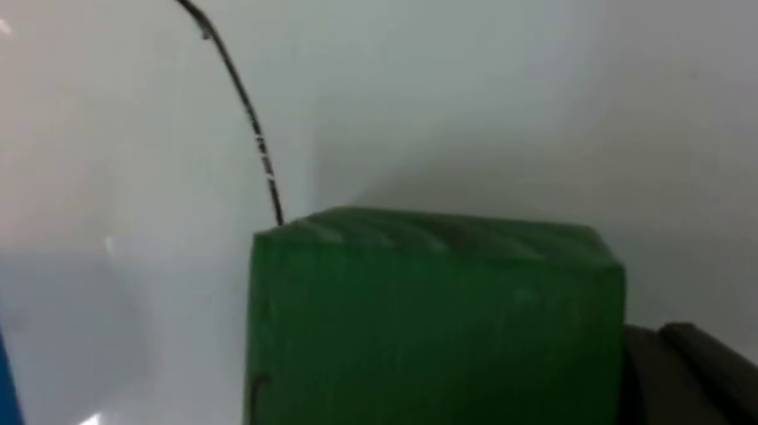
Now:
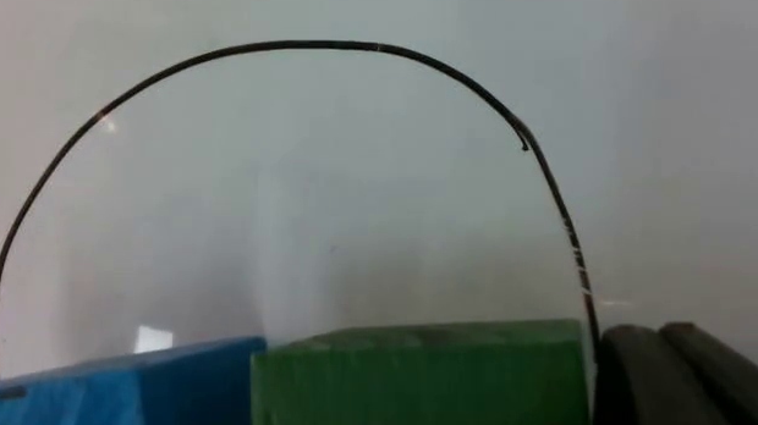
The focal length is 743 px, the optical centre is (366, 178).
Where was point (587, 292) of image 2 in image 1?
[271, 177]
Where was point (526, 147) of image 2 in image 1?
[206, 35]
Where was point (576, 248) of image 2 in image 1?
[258, 135]
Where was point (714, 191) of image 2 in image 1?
[379, 67]
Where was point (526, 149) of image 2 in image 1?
[206, 38]
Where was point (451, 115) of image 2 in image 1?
[132, 6]
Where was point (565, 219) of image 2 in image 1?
[247, 106]
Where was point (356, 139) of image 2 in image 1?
[42, 38]
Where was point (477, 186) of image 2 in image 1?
[163, 79]
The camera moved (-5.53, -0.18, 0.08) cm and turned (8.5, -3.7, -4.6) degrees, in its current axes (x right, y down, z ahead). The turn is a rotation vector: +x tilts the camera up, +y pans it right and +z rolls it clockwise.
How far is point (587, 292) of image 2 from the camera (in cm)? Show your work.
Match in image 1: (271, 177)
Lens distortion: small
With the camera's turn undone = (271, 177) rotated by (-8.5, 3.7, 4.6) degrees = (315, 282)
Disparity in x = 315 − 587 = -272 px
Pixels from centre = 315 − 366 = -51 px
Depth = (focal length × move right − pixels from centre × move ahead) / disparity = (743 × (-5.53) − (-51) × 0.08) / (-272) = (-4108.79 − (-4.08)) / (-272) = -4104.71 / (-272) = 15.1 cm
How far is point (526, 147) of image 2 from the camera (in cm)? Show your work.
Match in image 1: (206, 35)
Lens distortion: small
With the camera's turn undone = (206, 35) rotated by (-8.5, 3.7, 4.6) degrees = (265, 138)
Disparity in x = 265 − 526 = -261 px
Pixels from centre = 265 − 366 = -101 px
Depth = (focal length × move right − pixels from centre × move ahead) / disparity = (743 × (-5.53) − (-101) × 0.08) / (-261) = (-4108.79 − (-8.08)) / (-261) = -4100.71 / (-261) = 15.7 cm
